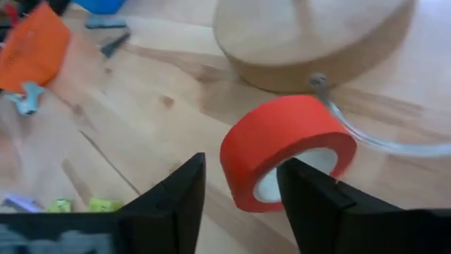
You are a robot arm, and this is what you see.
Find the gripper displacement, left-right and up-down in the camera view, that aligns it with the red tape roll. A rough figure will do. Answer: To aim the arm at the red tape roll, jog it 1 centimetre right and 2 centimetres up.
